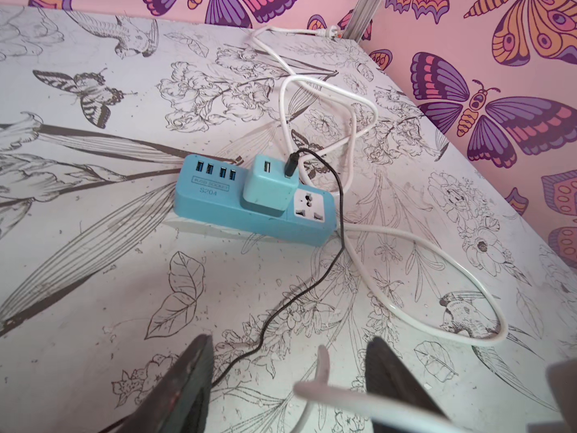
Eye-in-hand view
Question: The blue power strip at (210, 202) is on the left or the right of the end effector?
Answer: That's left.

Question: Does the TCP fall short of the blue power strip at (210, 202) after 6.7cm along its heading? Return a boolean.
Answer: True

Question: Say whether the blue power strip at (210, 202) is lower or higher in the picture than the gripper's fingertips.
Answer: In the picture, the blue power strip at (210, 202) appears higher than the gripper's fingertips.

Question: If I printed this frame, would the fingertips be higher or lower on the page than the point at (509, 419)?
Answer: The fingertips are higher in the frame.

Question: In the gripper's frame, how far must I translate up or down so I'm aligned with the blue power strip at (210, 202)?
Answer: The gripper should go 2.5cm down.

